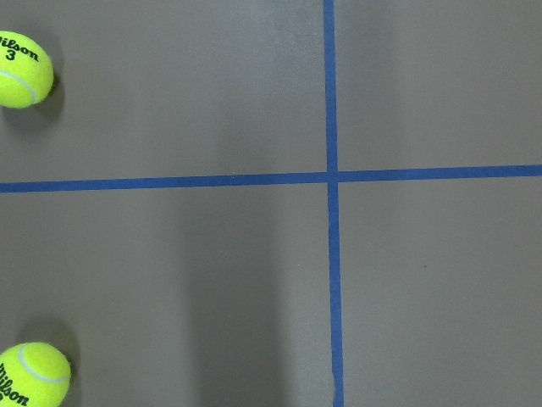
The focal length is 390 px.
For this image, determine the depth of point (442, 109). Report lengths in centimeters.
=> 35.8 centimeters
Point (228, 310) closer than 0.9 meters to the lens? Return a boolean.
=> true
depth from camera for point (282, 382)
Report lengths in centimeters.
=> 36.6 centimeters
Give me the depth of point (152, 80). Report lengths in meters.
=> 0.385 meters
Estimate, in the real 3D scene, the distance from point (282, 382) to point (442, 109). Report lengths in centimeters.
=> 29.3 centimeters
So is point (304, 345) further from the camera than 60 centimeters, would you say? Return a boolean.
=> false
